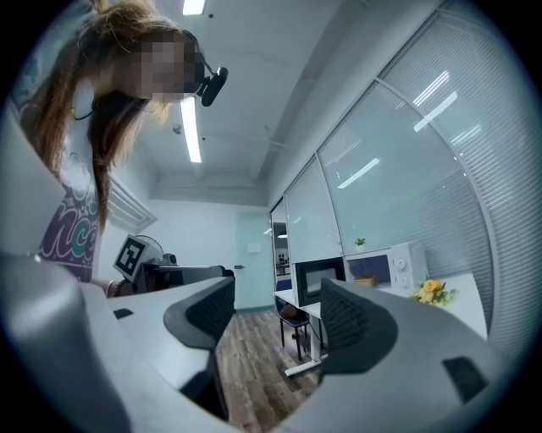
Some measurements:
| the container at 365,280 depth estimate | 0.56 m. |
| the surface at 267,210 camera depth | 3.24 m. |
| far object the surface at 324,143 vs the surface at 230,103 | The surface at 230,103. |
